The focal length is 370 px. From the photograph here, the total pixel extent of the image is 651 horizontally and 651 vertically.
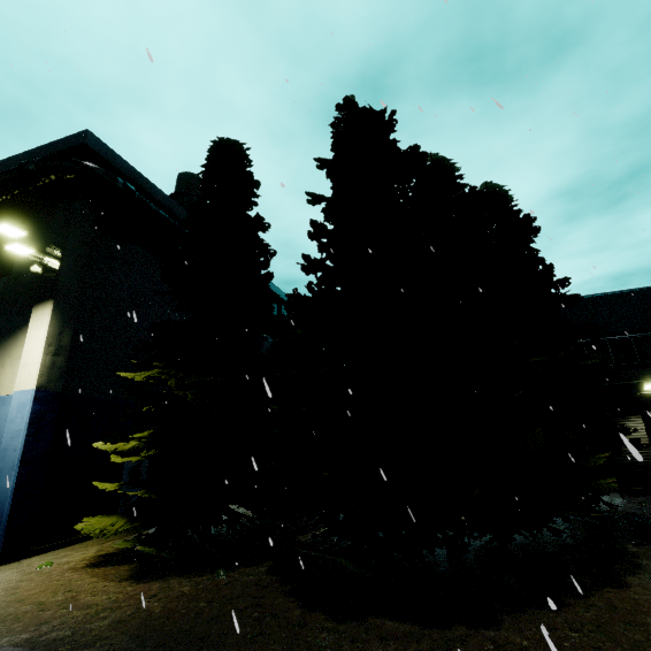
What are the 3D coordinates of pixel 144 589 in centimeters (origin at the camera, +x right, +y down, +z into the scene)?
(-414, 602, 880)

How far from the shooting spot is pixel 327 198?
503 inches

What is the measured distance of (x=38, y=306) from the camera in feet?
46.1

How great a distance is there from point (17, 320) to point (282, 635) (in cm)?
1542

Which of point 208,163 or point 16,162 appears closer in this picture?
point 208,163

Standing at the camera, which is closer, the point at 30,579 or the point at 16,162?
the point at 30,579

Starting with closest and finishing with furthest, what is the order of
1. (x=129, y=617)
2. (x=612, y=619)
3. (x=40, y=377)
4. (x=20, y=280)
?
1. (x=612, y=619)
2. (x=129, y=617)
3. (x=40, y=377)
4. (x=20, y=280)

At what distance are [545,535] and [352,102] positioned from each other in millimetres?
15722

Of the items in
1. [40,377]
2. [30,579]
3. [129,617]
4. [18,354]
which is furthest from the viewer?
[18,354]

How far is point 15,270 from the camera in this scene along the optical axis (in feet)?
52.3

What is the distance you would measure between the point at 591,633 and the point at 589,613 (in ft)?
2.42

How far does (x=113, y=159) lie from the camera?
16535 millimetres

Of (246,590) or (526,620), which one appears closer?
(526,620)

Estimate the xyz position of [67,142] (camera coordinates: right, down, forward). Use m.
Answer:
(-10.93, -7.87, 15.64)

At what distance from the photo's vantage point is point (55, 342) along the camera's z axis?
1384 centimetres

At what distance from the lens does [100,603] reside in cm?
815

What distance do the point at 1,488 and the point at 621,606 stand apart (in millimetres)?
16501

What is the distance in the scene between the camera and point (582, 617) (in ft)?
20.6

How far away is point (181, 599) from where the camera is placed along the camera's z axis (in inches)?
317

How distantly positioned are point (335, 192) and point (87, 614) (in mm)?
12736

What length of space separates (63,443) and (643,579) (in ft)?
57.9

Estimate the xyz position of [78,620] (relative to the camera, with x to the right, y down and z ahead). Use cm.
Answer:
(-471, 561, 738)

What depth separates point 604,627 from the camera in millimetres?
5902
